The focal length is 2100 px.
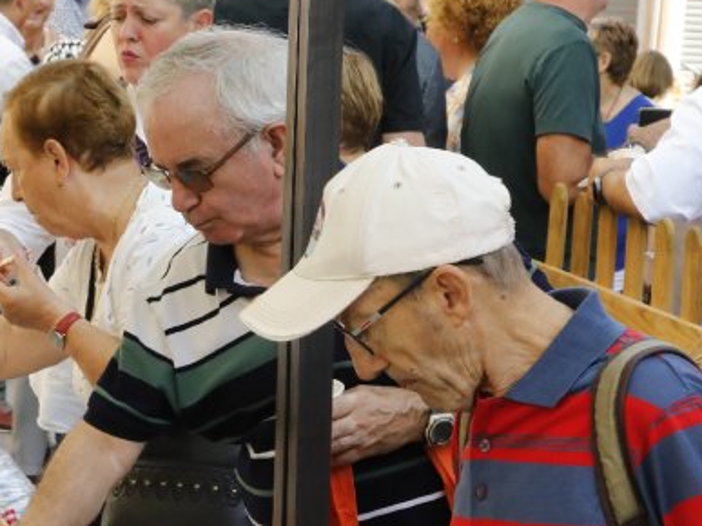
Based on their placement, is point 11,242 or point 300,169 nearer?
point 300,169

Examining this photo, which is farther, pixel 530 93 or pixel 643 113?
pixel 643 113

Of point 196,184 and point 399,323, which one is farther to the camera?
point 196,184

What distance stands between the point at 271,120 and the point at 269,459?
1.65 feet

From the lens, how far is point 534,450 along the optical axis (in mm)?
2280

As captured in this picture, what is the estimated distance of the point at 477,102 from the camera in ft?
20.4

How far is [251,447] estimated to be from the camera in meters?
3.17

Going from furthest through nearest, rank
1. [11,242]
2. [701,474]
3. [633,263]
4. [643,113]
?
[643,113] > [633,263] > [11,242] > [701,474]

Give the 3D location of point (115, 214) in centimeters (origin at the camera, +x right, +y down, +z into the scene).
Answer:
(-41, -8, 365)

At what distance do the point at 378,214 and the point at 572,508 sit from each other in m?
0.37

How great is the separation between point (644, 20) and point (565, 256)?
15.5 metres

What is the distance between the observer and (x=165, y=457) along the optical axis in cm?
342

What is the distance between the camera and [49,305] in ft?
12.1

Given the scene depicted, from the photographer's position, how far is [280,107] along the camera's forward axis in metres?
3.16

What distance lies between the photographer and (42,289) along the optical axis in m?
3.69

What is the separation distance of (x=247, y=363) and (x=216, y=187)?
0.87 ft

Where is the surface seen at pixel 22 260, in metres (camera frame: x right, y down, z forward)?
(-0.59, -0.01, 3.77)

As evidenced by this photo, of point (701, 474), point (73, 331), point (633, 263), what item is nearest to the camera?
point (701, 474)

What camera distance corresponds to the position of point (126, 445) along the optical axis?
316 cm

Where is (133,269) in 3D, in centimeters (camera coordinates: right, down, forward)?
(-37, 1, 359)

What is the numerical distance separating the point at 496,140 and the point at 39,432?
158 centimetres

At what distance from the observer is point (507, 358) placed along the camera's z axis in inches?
90.2

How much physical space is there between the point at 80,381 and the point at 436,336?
171cm
